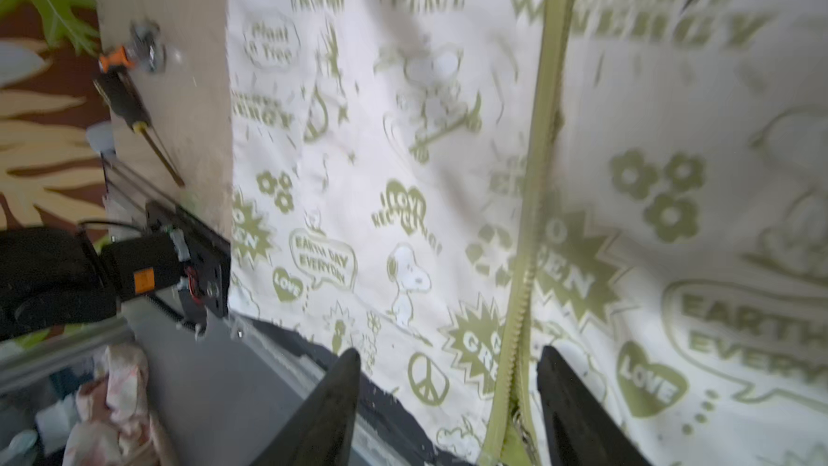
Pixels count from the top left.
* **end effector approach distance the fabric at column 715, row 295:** 25 millimetres.
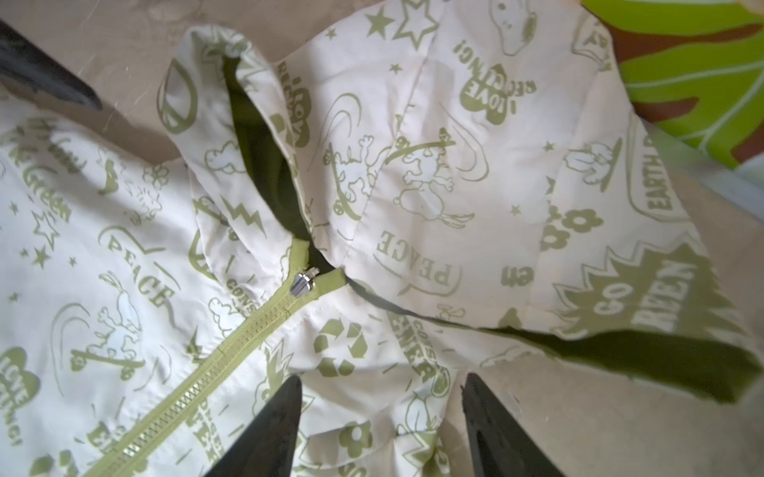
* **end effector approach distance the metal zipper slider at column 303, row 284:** 61 millimetres.
